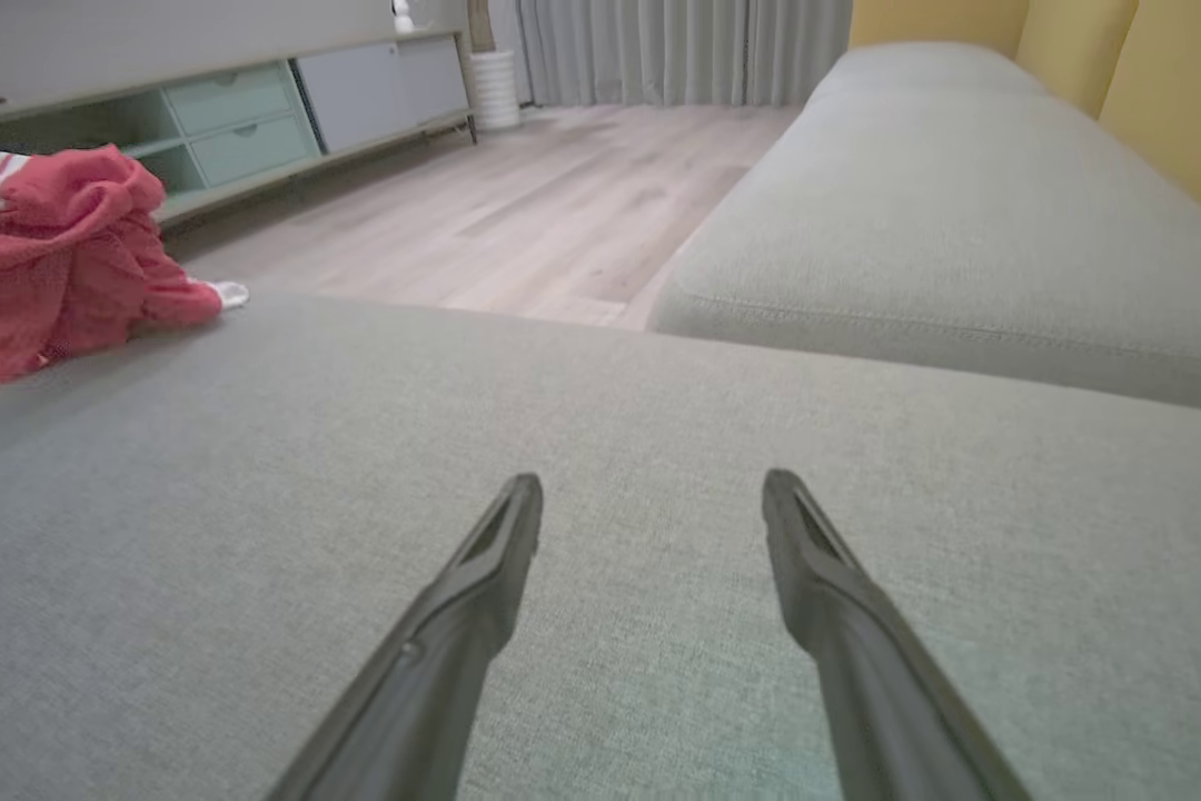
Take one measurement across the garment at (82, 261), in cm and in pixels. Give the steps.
Real span ≈ 13.0 cm
Edges: (50, 154), (108, 347)
Span in pixels = √((108 − 50)² + (347 − 154)²) = 202 px
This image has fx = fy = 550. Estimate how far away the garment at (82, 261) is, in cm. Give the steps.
Depth = focal length × real span ÷ span in pixels = 550 × 13.0 ÷ 202 = 35.4 cm
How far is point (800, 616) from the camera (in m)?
0.08
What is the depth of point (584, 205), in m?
1.83
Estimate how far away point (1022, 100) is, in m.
0.95
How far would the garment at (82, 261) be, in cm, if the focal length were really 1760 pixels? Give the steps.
Depth = focal length × real span ÷ span in pixels = 1760 × 13.0 ÷ 202 = 113.3 cm
